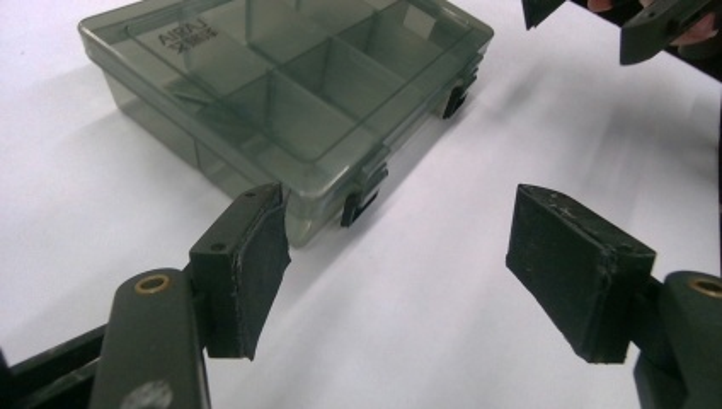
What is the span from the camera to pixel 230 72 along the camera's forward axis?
0.173m

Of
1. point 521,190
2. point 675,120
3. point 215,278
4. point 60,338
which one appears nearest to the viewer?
point 215,278

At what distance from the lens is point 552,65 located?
1.107 ft

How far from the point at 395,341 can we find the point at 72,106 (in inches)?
7.83

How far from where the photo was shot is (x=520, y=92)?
0.299 m

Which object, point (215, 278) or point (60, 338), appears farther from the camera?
point (60, 338)

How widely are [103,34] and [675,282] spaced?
218 mm

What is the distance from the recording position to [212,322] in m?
0.074

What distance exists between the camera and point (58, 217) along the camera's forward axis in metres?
0.156

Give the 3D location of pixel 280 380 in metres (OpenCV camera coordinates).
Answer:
(-0.031, 0.068, 0.143)

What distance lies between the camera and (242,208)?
8.9cm

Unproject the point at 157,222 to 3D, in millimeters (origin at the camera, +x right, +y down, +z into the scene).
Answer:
(-91, 8, 165)

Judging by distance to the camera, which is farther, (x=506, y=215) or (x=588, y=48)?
(x=588, y=48)

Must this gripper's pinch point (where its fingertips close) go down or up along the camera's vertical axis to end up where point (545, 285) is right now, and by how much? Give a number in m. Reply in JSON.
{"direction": "down", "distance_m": 0.018}

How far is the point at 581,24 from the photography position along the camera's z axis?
1.319 feet

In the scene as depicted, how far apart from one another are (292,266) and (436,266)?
0.239 ft

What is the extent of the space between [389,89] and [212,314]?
0.158 m

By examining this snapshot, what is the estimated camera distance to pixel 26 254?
0.145 metres

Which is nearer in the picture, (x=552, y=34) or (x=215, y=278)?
(x=215, y=278)

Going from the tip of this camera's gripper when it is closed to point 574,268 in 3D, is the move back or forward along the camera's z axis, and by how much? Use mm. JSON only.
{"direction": "back", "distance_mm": 32}

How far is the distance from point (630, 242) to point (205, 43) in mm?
191

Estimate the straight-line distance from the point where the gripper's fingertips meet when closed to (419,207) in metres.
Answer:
0.099

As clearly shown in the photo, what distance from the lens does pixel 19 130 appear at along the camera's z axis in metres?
0.173

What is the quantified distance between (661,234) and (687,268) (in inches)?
0.98

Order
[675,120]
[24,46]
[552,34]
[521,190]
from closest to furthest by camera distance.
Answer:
[521,190], [24,46], [675,120], [552,34]

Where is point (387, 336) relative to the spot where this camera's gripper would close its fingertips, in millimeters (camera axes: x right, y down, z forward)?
(2, 56, 51)

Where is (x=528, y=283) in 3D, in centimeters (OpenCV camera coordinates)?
(4.4, 2.1, 9.7)
